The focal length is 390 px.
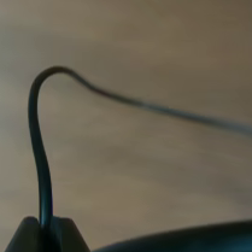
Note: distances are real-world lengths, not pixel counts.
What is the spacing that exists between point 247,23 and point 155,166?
153mm

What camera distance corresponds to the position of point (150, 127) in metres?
0.344

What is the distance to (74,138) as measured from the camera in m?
0.336

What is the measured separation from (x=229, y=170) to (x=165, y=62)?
104 millimetres

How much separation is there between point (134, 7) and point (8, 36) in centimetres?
11.8

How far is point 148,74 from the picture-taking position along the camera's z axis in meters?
0.350

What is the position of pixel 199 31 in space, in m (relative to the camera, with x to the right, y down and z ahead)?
(0.064, -0.084, 0.361)

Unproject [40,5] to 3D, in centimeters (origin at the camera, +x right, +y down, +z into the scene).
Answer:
(-7.9, -11.3, 35.1)

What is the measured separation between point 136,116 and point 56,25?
110mm

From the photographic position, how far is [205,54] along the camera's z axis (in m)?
0.358

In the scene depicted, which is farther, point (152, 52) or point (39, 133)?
point (152, 52)

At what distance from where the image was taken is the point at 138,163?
1.109 feet

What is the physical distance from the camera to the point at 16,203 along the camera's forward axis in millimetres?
323

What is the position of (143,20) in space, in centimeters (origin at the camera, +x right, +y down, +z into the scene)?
(1.6, -9.6, 35.8)

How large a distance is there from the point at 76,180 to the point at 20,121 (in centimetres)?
7.1

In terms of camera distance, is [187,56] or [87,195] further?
[187,56]

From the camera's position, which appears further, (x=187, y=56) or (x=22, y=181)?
(x=187, y=56)

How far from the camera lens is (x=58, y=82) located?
342 millimetres

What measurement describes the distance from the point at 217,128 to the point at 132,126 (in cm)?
7.1

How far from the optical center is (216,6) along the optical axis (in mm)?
366

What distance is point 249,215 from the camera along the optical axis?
0.341 m
